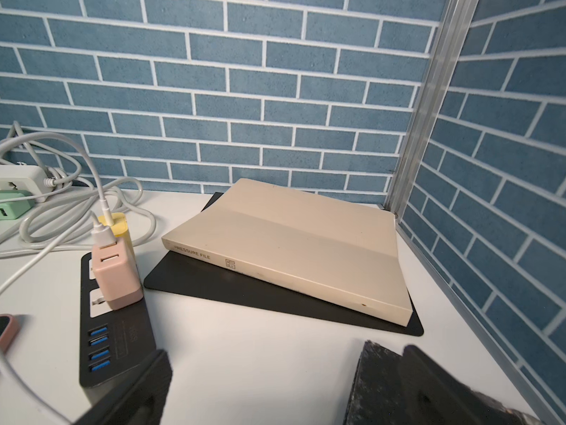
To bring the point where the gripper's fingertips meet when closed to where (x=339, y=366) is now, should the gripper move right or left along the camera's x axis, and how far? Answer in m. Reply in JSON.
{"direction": "right", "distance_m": 0.052}

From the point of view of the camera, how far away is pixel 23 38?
1.289 feet

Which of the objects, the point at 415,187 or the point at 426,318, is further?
the point at 415,187

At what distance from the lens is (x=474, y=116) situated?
37.4cm

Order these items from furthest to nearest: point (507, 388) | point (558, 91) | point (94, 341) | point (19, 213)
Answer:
point (19, 213), point (558, 91), point (507, 388), point (94, 341)

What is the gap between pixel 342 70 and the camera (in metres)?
0.43

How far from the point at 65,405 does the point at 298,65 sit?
49.0cm

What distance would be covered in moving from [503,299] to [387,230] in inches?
6.39

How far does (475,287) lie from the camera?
35.2cm

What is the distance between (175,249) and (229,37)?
333 mm

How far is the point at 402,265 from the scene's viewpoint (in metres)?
0.35

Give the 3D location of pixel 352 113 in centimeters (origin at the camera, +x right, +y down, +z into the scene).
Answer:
(13.3, -17.6, 46.6)

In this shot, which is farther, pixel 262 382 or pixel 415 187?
pixel 415 187

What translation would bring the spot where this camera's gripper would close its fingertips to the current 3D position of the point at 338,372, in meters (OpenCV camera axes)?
(0.051, 0.080, 0.117)

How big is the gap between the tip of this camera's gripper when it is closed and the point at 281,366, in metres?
0.14

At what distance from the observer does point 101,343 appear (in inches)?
7.17

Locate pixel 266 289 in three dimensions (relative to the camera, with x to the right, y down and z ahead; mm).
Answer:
(-19, 86, 281)

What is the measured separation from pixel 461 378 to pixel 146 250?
378 millimetres

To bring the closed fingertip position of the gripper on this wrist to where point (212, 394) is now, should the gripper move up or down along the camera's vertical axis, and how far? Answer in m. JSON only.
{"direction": "down", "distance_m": 0.083}

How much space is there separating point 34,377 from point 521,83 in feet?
1.92

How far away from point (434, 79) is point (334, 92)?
16.7cm

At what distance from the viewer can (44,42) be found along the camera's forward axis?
0.40 metres

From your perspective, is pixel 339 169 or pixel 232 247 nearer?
pixel 232 247

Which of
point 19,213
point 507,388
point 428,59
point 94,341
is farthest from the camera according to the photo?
point 428,59

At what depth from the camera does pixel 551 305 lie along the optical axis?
257mm

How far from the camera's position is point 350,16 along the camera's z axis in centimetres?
39.7

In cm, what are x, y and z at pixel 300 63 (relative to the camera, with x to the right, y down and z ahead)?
(3.1, -24.1, 42.4)
